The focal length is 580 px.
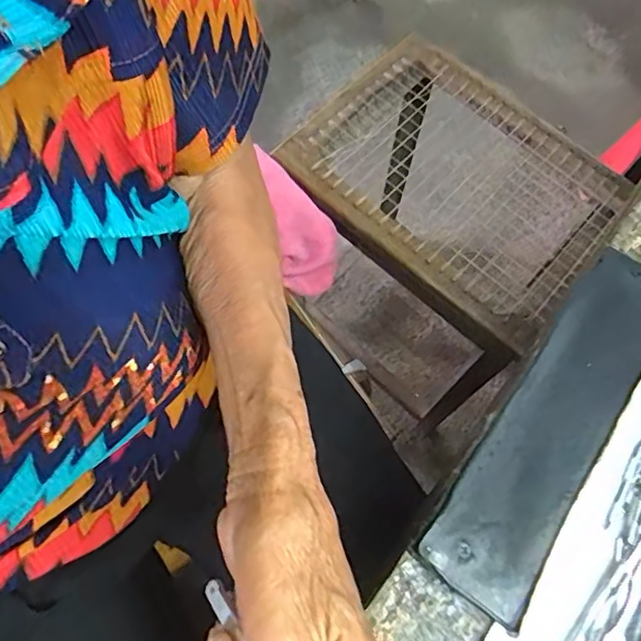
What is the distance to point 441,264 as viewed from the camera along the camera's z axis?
54.9cm

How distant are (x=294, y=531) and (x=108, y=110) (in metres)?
0.164

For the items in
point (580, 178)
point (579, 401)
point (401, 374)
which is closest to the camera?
point (579, 401)

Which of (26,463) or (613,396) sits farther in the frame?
(613,396)

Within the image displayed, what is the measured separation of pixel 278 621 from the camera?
187mm

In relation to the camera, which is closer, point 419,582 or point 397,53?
point 419,582

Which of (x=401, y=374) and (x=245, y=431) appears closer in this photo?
(x=245, y=431)

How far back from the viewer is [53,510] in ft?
1.048

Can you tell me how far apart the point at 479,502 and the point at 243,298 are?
0.505 ft

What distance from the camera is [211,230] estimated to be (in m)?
0.295

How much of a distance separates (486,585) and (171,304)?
0.660 feet

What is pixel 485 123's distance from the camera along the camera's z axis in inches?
24.57

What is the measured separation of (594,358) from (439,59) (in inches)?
18.56

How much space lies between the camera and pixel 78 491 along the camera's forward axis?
32.3 centimetres

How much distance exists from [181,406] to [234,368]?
11.5 centimetres

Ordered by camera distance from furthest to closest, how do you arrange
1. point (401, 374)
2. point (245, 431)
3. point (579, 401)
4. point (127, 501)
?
point (401, 374)
point (127, 501)
point (579, 401)
point (245, 431)

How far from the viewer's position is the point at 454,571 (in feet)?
0.921

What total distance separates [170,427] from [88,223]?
17.8 centimetres

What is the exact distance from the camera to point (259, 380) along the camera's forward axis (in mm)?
248

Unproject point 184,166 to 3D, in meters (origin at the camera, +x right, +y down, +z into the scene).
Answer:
(-0.065, -0.076, 0.283)

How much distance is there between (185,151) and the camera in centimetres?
27.3

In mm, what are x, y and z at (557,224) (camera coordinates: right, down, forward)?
(242, -98, 568)

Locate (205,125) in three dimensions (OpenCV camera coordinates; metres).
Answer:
(-0.053, -0.091, 0.268)
